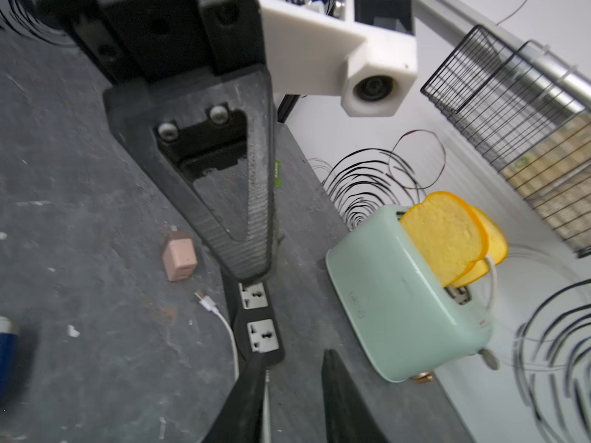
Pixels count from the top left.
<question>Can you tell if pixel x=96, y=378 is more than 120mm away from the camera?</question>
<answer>Yes.</answer>
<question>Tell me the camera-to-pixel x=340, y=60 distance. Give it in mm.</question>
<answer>Roughly 121mm.</answer>
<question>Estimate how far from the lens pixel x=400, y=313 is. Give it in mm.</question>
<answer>Roughly 351mm.</answer>
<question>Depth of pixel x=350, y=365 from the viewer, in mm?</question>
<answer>Roughly 380mm.</answer>
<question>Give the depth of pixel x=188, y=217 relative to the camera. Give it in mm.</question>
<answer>Roughly 99mm.</answer>
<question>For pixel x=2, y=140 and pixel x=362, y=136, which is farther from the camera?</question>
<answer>Pixel x=362, y=136.</answer>
